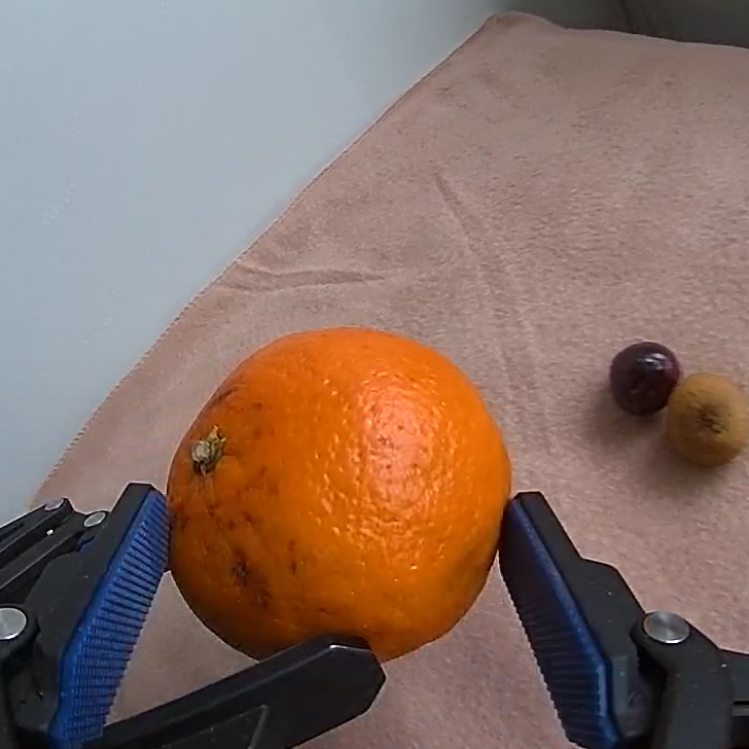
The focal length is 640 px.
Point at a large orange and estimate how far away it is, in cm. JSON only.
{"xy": [342, 479], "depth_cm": 10.0}
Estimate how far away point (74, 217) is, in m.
0.290
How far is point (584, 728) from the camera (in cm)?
6.5
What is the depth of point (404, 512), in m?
0.099
